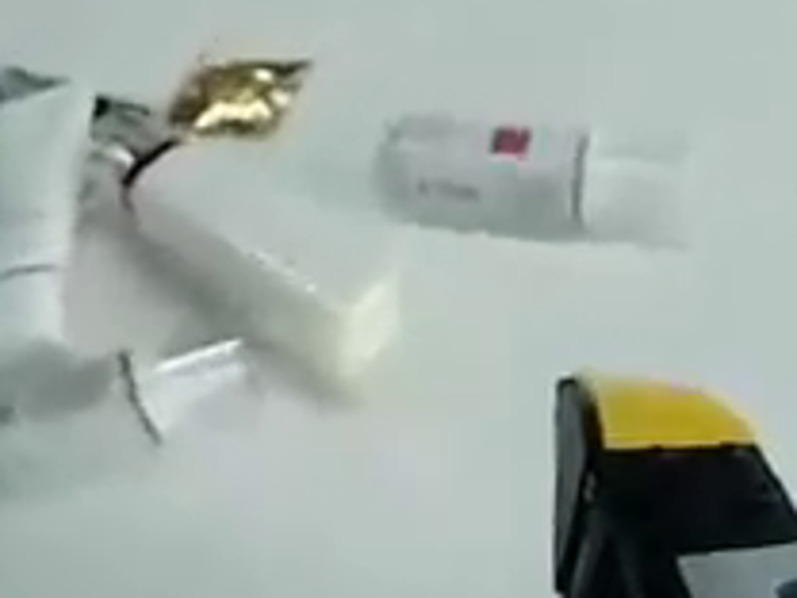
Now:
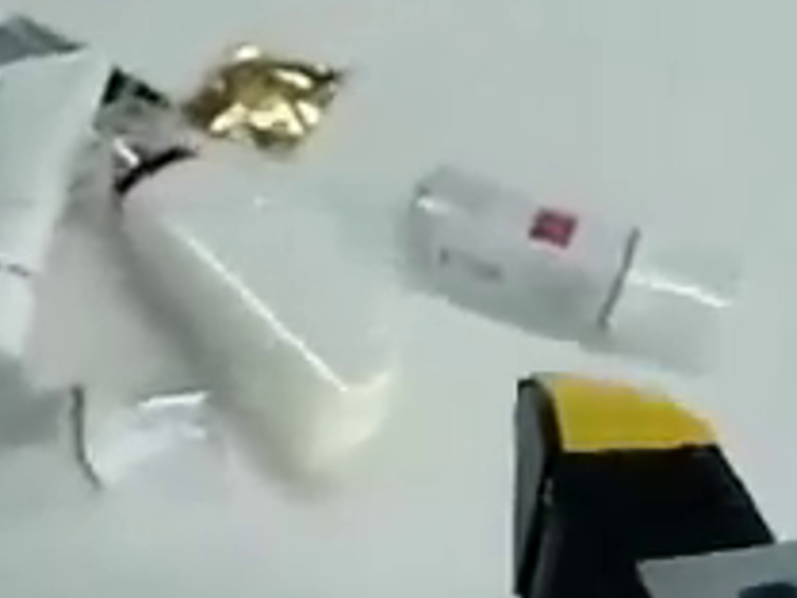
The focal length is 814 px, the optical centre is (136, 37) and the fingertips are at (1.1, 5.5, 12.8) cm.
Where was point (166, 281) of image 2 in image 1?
[180, 253]
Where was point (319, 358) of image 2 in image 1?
[329, 280]
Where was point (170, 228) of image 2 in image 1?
[176, 207]
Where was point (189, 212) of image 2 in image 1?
[190, 192]
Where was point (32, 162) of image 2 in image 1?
[42, 180]
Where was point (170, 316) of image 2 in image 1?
[188, 282]
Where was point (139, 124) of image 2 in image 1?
[131, 130]
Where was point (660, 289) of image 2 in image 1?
[618, 172]
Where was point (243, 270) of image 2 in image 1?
[248, 234]
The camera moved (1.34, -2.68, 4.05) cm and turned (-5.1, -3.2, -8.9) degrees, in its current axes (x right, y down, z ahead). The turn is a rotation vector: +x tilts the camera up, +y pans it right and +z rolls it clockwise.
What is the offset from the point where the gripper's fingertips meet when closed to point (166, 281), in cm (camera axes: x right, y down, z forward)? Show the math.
In image 1: (180, 253)
Lens distortion: small
With the camera's turn undone = (180, 253) rotated by (5.1, 3.2, 8.9) degrees = (196, 185)
Disparity in y = 185 − 281 = -96 px
Pixels from centre = 185 − 37 = 148 px
Depth = (focal length × move down − pixels from centre × move ahead) ÷ disparity = (814 × (-2.68) − 148 × 4.05) ÷ (-96) = (-2181.52 − 599.4) ÷ (-96) = -2780.92 ÷ (-96) = 29.0 cm
Right of the camera ≈ 1.1 cm
Down from the camera ≈ 9.0 cm
Offset = (right, down, depth) − fingertips = (1.1, 9.0, 29.0) − (1.1, 5.5, 12.8) = (0.0, 3.5, 16.2) cm
Between the fingers? no
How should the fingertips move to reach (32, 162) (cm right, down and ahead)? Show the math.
In image 1: (42, 180)
Lens distortion: small
With the camera's turn undone = (42, 180) rotated by (5.1, 3.2, 8.9) degrees = (73, 94)
Disparity in y = 94 − 162 = -68 px
Pixels from centre = 94 − 37 = 57 px
Depth = (focal length × move down − pixels from centre × move ahead) ÷ disparity = (814 × (-2.68) − 57 × 4.05) ÷ (-68) = (-2181.52 − 230.85) ÷ (-68) = -2412.37 ÷ (-68) = 35.5 cm
Right of the camera = (x − centre x) × depth ÷ focal length = (32 − 136) × 35.5 ÷ 814 = -4.5 cm
Down from the camera = (y − centre y) × depth ÷ focal length = (162 − 37) × 35.5 ÷ 814 = 5.5 cm
Offset = (right, down, depth) − fingertips = (-4.5, 5.5, 35.5) − (1.1, 5.5, 12.8) = (-5.6, 0.0, 22.7) cm
Between the fingers? no
